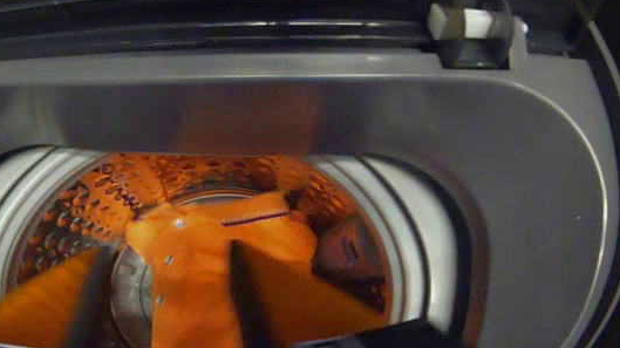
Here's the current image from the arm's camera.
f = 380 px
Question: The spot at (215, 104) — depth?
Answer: I'd say 5.1 inches.

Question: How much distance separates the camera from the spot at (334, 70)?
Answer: Maybe 4.8 inches.

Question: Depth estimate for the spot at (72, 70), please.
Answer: Roughly 4.4 inches.

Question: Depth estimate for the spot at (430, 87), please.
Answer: Around 5.0 inches.

